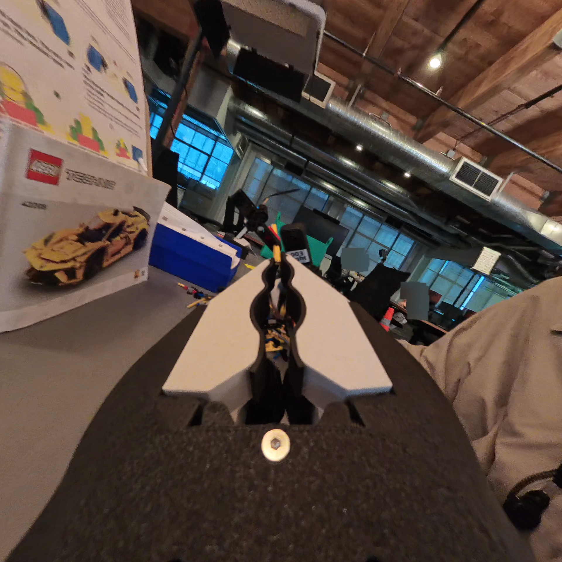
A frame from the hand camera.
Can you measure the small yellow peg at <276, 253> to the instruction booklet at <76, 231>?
27.6 centimetres
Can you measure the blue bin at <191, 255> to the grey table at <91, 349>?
31.8 centimetres
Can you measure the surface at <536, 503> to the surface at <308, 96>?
388.7 centimetres
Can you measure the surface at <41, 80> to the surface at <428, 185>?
570.2 centimetres
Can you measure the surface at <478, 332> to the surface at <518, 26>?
339.4 centimetres
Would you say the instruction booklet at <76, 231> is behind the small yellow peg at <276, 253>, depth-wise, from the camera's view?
Yes
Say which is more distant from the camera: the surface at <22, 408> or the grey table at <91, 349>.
The grey table at <91, 349>
